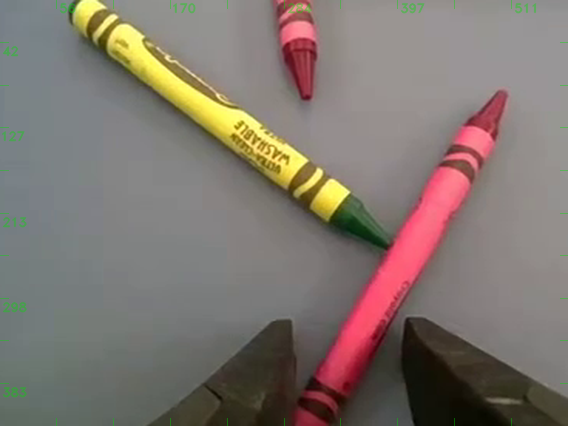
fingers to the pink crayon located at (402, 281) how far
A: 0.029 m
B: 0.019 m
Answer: B
